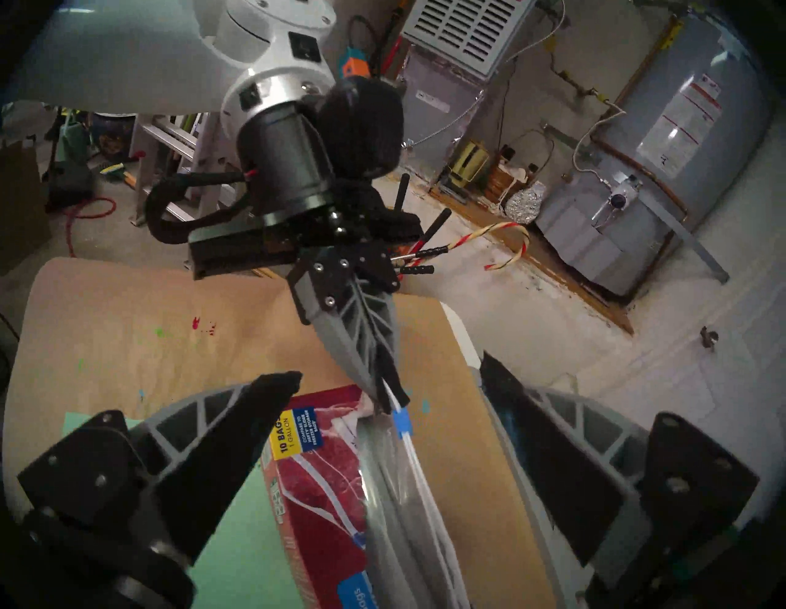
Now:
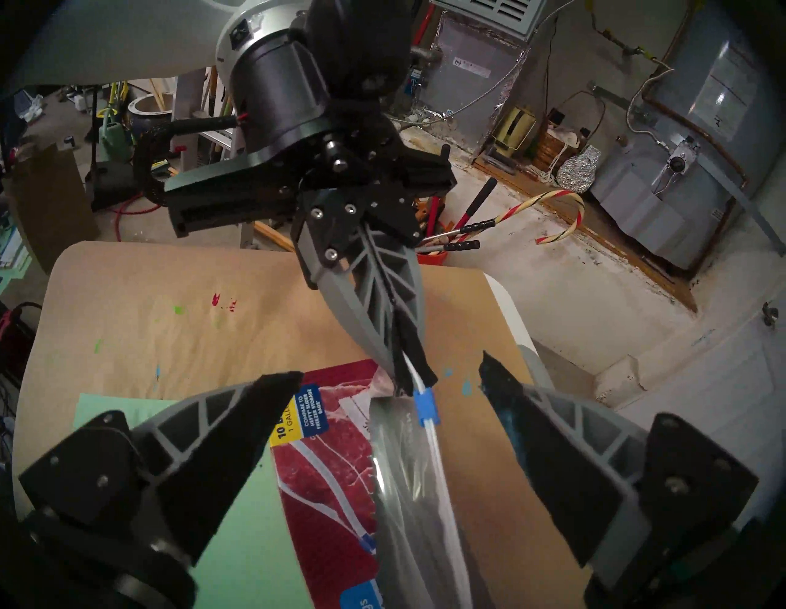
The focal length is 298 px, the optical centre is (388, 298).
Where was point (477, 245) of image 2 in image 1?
[431, 270]
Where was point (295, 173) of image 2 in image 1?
[294, 228]
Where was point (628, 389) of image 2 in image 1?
hidden
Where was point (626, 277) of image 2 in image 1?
[565, 302]
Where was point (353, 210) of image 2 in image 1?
[346, 264]
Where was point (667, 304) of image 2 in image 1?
[603, 327]
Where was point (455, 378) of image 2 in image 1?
[417, 398]
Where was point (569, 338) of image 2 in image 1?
[512, 357]
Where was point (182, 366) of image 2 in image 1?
[166, 388]
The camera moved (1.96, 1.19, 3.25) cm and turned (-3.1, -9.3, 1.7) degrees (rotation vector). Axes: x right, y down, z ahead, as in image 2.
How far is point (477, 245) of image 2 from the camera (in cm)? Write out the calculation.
Match in image 1: (431, 270)
Lens distortion: small
Corrected for the turn = (431, 270) rotated by (3.1, 9.3, -1.7) degrees = (481, 250)
Shift in y = 250 - 245 = 5 px, too small to triangulate
Depth by eye ~ 85.8 cm
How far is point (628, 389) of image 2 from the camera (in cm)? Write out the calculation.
Match in image 1: hidden, so can't triangulate
Depth by eye ~ 122.5 cm
